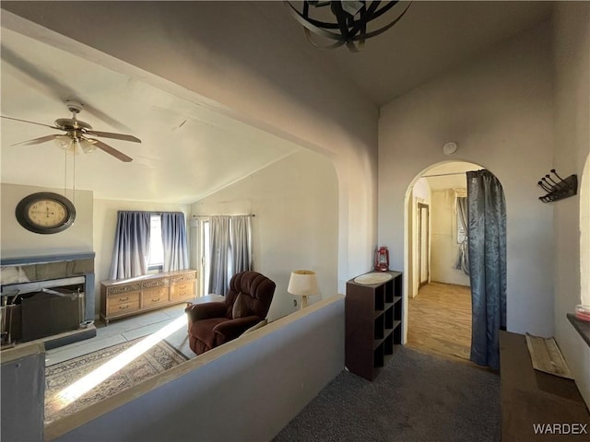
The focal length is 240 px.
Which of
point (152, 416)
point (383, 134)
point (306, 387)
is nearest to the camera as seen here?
point (152, 416)

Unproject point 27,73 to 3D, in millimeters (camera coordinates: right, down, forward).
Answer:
(-1737, -960, 1579)

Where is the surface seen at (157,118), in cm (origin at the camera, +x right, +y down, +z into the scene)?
(-132, -98, 232)

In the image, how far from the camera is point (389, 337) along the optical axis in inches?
105

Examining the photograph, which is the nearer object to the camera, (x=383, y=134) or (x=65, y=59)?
(x=65, y=59)

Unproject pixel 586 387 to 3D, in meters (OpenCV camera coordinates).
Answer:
(1.40, 0.80, 1.17)

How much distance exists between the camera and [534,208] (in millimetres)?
2107

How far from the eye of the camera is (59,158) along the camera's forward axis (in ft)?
9.59

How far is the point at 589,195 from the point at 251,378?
2119 mm

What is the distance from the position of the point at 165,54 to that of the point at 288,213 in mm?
2901

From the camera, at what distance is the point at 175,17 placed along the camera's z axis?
1.14 meters

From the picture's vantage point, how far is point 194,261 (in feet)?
18.9

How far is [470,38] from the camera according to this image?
84.2 inches

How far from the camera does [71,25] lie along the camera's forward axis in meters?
0.85

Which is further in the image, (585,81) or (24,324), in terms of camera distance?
(24,324)

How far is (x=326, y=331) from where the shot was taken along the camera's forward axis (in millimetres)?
2189

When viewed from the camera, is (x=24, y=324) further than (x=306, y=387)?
Yes

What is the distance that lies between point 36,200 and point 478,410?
5518mm

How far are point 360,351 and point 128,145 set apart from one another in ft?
10.7

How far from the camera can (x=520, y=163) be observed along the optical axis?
2186 mm

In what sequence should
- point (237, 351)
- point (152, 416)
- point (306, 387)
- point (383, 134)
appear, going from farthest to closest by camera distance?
point (383, 134), point (306, 387), point (237, 351), point (152, 416)

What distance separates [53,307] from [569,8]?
6.07 m

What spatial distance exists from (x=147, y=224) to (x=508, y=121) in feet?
19.2
